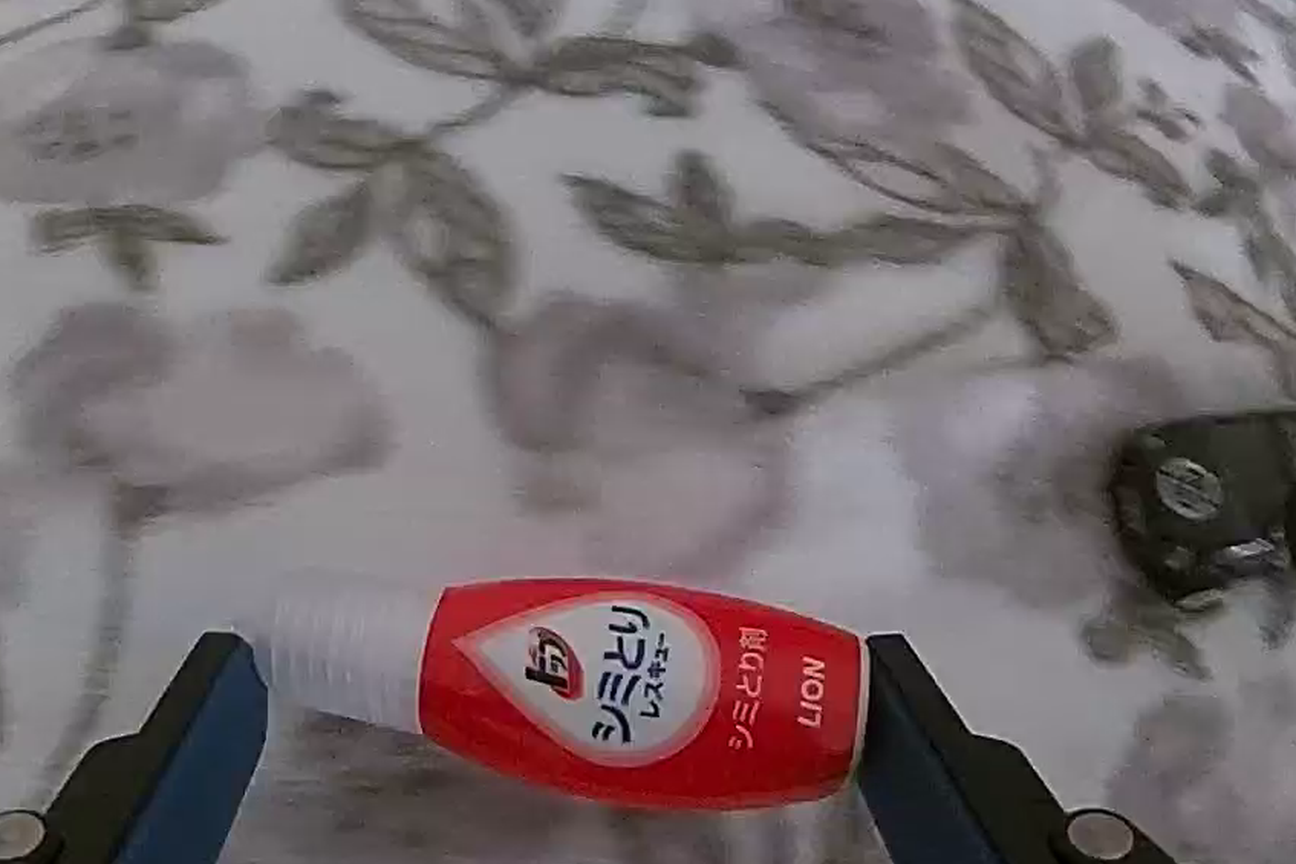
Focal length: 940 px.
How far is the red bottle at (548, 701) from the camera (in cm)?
11.0
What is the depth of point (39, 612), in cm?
13.6
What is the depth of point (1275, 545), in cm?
13.6
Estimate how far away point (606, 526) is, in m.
0.149
